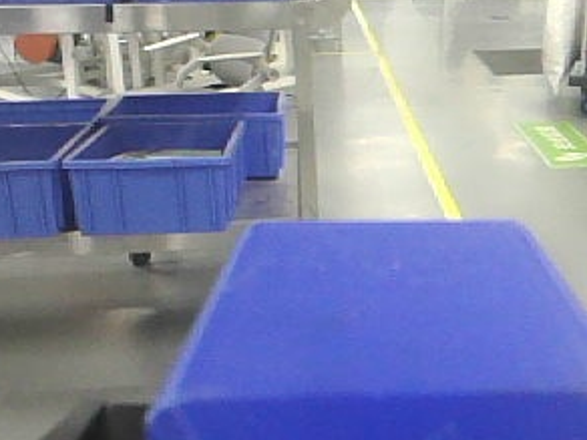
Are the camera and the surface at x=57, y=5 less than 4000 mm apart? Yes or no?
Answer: Yes.
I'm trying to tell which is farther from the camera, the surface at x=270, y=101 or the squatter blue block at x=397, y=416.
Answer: surface at x=270, y=101
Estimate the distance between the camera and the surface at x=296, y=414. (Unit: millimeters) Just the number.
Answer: 81
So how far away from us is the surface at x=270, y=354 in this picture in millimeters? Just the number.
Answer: 89
